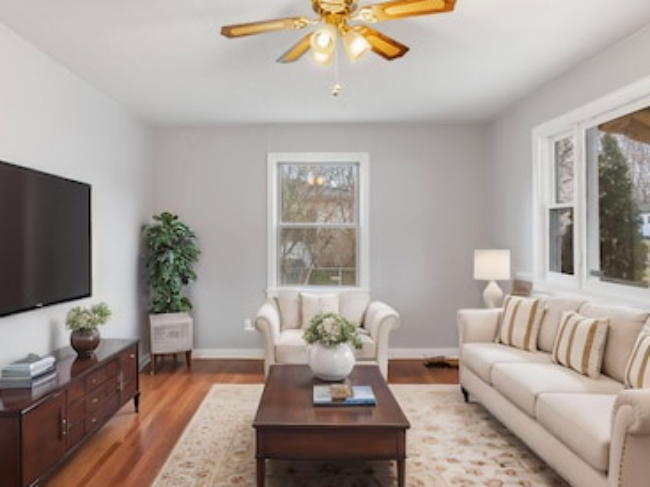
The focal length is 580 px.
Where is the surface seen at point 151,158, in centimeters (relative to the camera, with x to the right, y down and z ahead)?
(-193, -94, 627)

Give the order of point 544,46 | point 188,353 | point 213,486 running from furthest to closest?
point 188,353, point 544,46, point 213,486

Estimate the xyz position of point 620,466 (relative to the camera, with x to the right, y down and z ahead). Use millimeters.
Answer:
(1237, 936, 2520)

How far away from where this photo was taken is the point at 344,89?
4.92 meters

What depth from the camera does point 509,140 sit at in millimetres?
5918

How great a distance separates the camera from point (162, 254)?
5.86 meters

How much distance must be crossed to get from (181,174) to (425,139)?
276cm

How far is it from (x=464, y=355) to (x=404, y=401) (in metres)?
0.62

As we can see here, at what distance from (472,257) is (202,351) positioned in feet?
10.4

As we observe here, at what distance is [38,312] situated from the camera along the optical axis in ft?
12.0

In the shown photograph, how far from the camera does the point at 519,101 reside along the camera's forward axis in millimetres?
5535

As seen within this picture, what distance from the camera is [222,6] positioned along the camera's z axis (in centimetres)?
304

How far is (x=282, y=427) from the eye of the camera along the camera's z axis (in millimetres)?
2900

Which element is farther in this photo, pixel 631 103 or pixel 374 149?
pixel 374 149

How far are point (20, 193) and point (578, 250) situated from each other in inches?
160

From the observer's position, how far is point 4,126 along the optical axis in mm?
3246

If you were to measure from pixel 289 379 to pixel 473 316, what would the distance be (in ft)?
5.93

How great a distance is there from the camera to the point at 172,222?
6.00m

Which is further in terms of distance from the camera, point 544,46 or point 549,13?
point 544,46

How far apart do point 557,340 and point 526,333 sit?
372 mm

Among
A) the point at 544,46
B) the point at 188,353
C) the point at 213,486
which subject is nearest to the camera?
the point at 213,486

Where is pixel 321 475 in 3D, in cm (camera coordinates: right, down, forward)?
(-3, 132, 331)
